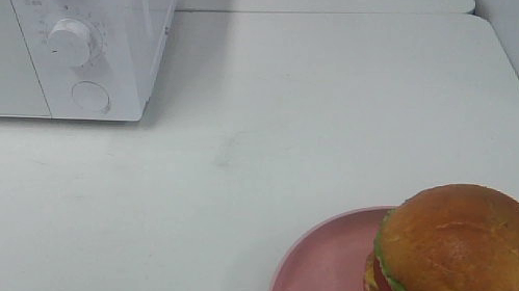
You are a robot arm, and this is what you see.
Which way should the round button at [87, 94] be pushed to move it toward the middle of the photo, left or right? -> right
Were both items moved onto the same ray from the camera without changing their distances, which would be the occluder, the burger at [458, 263] or the round button at [87, 94]? -> the burger
If this photo were flipped top-to-bottom, on which side of centre would the round control at [72, 40] be: left or right? -> left
Which of the round control at [72, 40] or the burger at [458, 263] would come nearer the other if slid rightward in the camera's view? -> the round control
If this photo were rotated 180 degrees, which would then sit nearer the bottom edge, the burger at [458, 263] or the round control at [72, 40]? -> the round control
